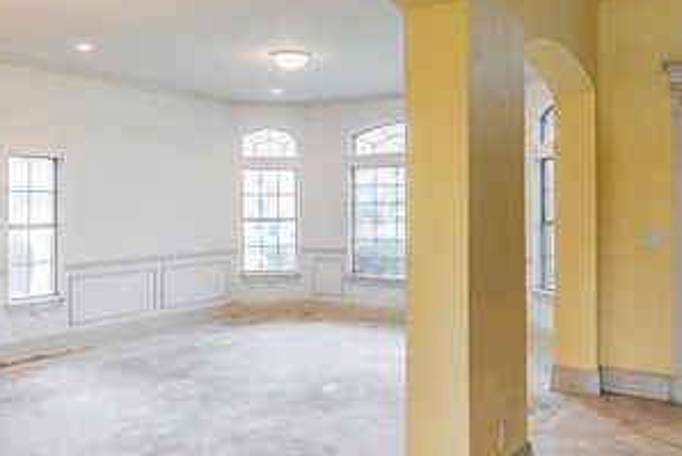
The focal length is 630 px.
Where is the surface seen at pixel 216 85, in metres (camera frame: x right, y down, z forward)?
(-1.50, -1.72, 7.56)

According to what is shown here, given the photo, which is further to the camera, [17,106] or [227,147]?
[227,147]

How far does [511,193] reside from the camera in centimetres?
313

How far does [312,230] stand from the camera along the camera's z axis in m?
8.81

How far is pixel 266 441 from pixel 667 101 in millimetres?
3652

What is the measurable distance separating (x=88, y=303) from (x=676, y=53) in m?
6.05

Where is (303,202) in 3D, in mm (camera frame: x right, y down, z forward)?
(-528, -367, 8861)

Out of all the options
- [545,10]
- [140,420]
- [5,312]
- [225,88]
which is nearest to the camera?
[545,10]

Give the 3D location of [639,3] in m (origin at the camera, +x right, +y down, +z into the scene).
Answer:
(2.21, -1.66, 4.61)

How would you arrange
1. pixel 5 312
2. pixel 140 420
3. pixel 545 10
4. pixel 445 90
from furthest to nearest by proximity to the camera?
1. pixel 5 312
2. pixel 140 420
3. pixel 545 10
4. pixel 445 90

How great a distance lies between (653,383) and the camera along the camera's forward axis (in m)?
4.66

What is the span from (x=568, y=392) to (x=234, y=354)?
3244 mm

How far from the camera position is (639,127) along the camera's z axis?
15.2 feet

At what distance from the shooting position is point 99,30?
5.22 metres

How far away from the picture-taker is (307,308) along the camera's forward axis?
8830 millimetres

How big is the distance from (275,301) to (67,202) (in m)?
3.14

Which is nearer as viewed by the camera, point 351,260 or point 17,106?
point 17,106

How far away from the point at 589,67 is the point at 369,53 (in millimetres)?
2196

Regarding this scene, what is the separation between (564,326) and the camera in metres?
4.93

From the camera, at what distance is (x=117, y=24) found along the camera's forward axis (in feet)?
16.5

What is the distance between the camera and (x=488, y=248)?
9.51ft

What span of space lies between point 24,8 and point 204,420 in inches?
129

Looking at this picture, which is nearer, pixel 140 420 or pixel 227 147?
pixel 140 420
